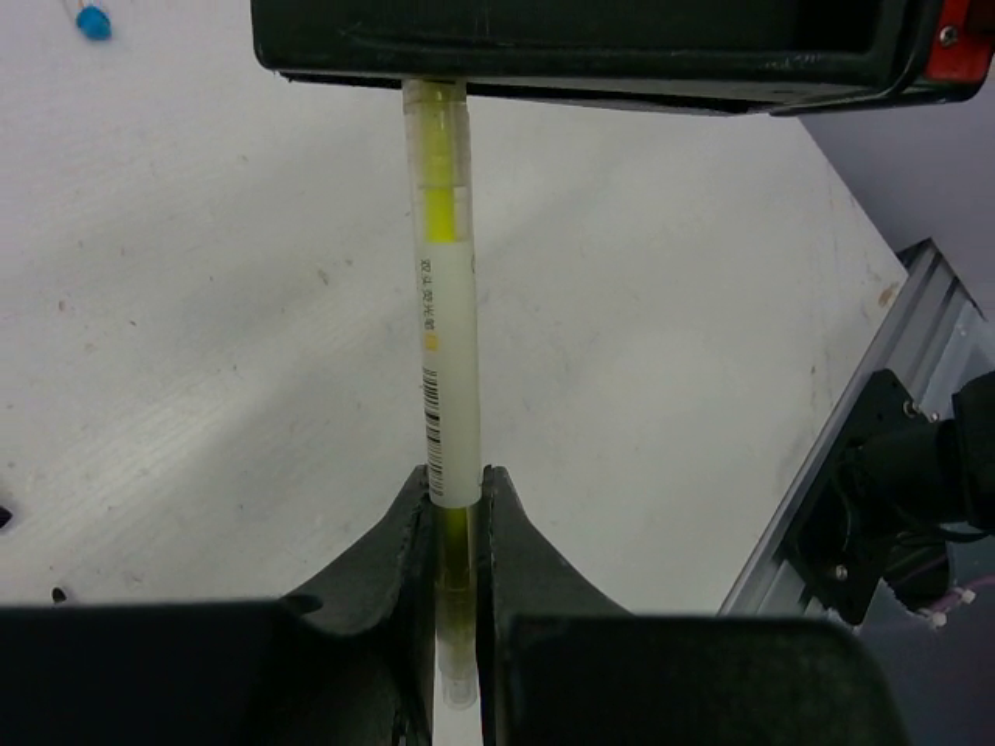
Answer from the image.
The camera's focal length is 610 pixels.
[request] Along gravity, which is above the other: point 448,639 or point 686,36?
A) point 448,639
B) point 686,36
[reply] B
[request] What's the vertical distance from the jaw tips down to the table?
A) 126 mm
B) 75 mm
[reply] A
